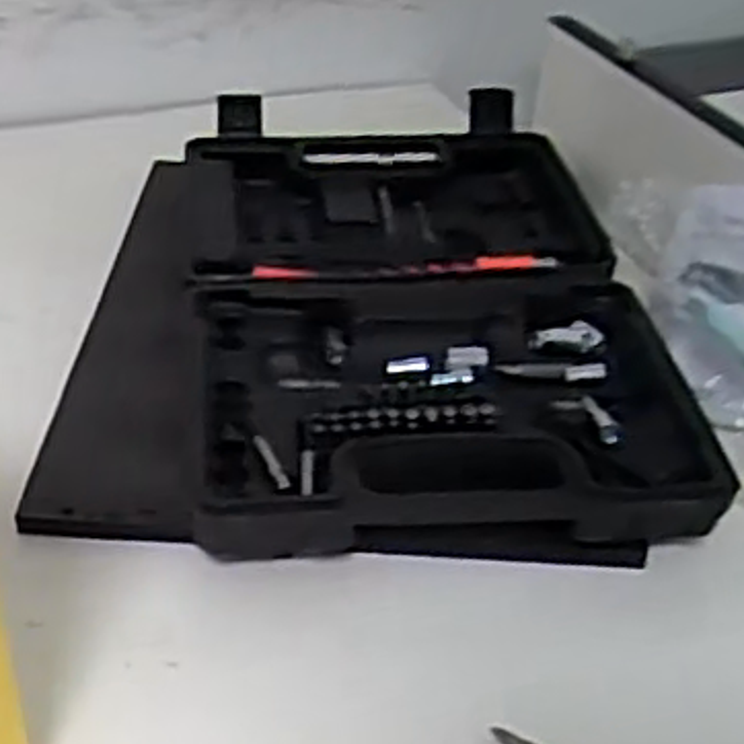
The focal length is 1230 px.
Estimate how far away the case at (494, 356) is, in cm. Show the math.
Endpoints: (188, 479), (738, 479)
Actual span ≈ 27.3 cm
Span in pixels = 738 − 188 = 550 px
Depth = focal length × actual span / span in pixels = 1230 × 27.3 / 550 = 61.1 cm
